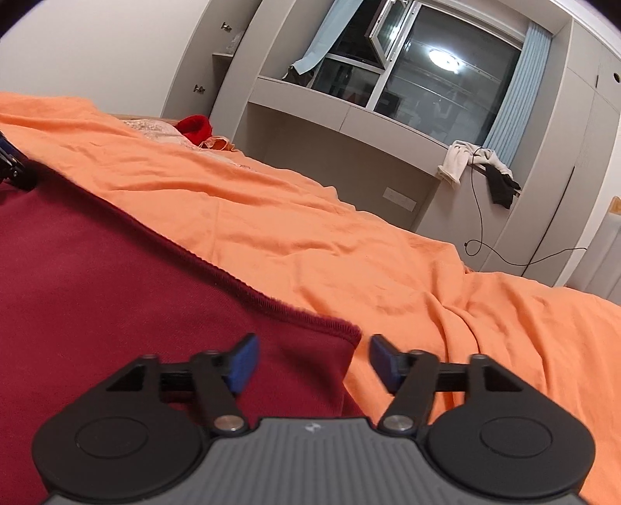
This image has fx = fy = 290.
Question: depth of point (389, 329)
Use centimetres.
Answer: 25.1 cm.

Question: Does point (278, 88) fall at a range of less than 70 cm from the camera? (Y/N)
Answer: N.

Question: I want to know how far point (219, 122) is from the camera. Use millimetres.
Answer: 1812 mm.

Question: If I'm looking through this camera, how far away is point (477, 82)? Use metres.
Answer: 1.860 m.

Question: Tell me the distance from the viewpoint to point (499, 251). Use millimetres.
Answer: 1493 mm.

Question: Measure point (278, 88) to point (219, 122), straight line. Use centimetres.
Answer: 50.6 cm.

